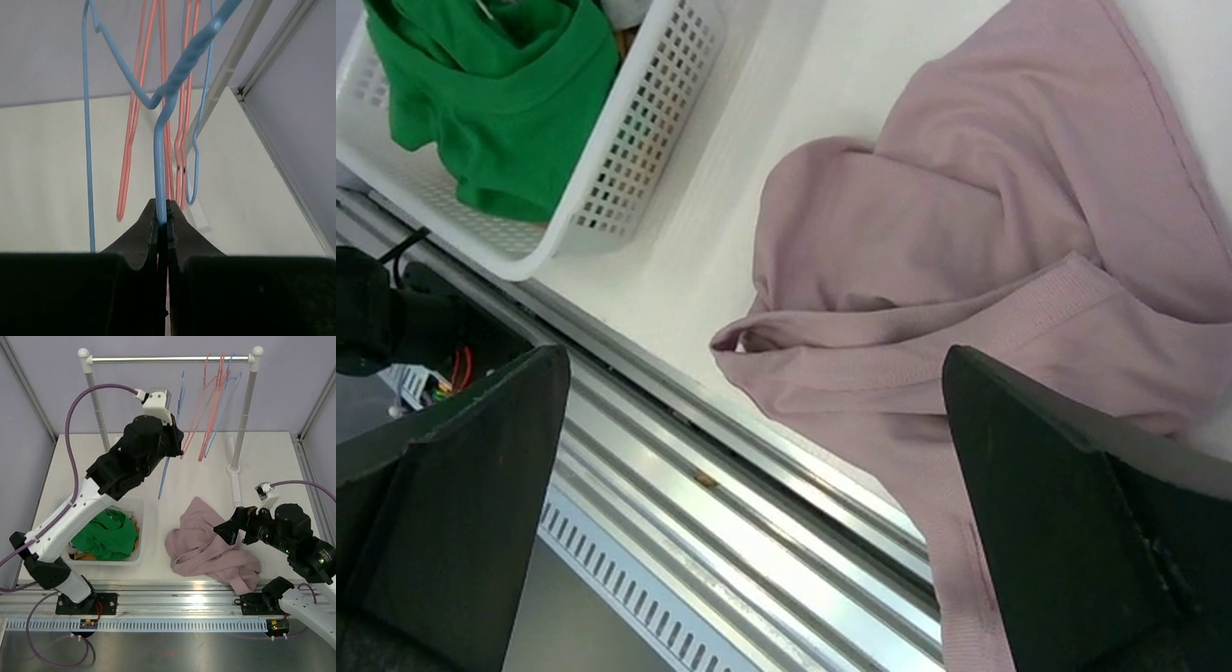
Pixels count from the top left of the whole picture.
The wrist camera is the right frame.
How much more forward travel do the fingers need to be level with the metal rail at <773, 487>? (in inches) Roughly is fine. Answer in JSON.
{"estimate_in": 3}
